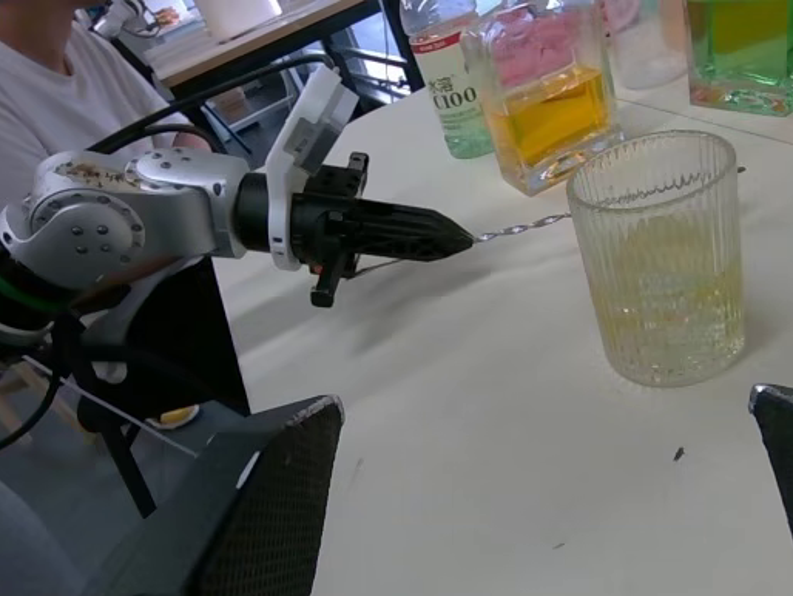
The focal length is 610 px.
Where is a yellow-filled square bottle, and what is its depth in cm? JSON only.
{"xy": [537, 57], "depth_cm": 42.3}
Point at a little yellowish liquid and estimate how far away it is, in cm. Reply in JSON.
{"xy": [667, 300], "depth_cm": 25.0}
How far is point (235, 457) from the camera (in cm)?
7.1
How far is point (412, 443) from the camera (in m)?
0.305
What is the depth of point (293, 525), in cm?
8.0
